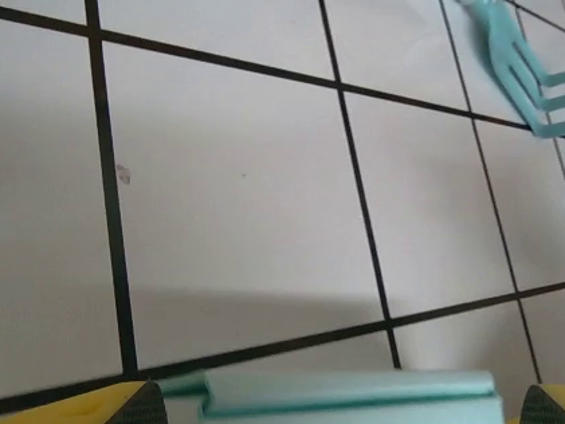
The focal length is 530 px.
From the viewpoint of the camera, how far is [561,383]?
0.866ft

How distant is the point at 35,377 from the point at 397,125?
0.574 feet

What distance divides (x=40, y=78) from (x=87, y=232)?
0.145ft

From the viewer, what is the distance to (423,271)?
222 mm

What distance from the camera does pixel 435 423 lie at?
0.457 ft

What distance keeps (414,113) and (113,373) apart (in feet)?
0.583

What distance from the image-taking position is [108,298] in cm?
14.4

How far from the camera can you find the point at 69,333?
136 mm

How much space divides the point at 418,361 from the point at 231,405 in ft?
0.380

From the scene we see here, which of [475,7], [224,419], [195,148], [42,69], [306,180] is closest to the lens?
[224,419]

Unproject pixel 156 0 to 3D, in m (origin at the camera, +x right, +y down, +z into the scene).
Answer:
(-0.041, -0.070, 0.180)

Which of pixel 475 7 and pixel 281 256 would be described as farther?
pixel 475 7

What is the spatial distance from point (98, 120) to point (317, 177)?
80 mm

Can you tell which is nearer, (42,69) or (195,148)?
(42,69)

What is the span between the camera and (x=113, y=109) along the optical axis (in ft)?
0.524

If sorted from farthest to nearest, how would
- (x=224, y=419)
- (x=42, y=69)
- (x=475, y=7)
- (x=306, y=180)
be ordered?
(x=475, y=7)
(x=306, y=180)
(x=42, y=69)
(x=224, y=419)

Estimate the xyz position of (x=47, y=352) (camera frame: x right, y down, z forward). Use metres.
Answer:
(-0.056, 0.033, 0.132)

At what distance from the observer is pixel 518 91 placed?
0.318m

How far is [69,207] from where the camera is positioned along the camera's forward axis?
0.144 meters

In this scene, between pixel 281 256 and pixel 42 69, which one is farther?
pixel 281 256

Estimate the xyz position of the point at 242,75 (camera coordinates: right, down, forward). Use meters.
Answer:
(-0.014, -0.049, 0.192)

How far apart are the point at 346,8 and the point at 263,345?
158mm

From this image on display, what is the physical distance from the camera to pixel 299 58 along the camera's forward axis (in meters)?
0.214
